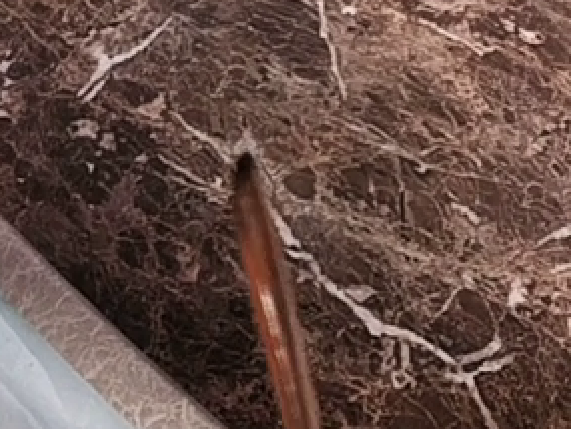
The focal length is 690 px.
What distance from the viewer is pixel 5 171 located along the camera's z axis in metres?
0.319

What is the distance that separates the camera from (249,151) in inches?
13.09

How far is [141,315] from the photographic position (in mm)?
293

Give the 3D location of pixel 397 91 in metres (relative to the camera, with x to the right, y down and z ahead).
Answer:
(0.059, -0.065, 0.355)

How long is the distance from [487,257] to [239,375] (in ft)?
0.421

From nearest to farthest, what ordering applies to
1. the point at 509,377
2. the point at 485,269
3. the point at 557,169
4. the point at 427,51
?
the point at 509,377
the point at 485,269
the point at 557,169
the point at 427,51

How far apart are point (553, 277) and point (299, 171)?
133 millimetres

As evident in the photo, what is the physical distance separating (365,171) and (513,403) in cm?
13.0

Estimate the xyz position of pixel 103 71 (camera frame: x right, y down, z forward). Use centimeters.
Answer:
(-9.6, -7.5, 34.8)

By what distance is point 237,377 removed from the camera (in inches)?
11.18

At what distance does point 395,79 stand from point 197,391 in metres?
0.191

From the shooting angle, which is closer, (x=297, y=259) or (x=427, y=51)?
(x=297, y=259)

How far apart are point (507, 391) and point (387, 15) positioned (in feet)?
0.713

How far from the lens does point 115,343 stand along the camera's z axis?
202 millimetres

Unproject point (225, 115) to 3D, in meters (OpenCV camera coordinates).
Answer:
(-0.030, -0.049, 0.340)

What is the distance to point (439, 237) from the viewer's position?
1.044 ft

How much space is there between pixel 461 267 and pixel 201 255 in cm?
12.0

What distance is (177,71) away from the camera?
35.1 cm

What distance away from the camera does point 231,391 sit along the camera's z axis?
280 millimetres

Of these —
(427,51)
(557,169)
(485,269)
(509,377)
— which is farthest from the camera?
(427,51)

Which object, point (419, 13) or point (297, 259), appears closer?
point (297, 259)

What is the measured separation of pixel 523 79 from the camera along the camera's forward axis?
36.5 cm

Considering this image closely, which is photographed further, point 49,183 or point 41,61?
point 41,61
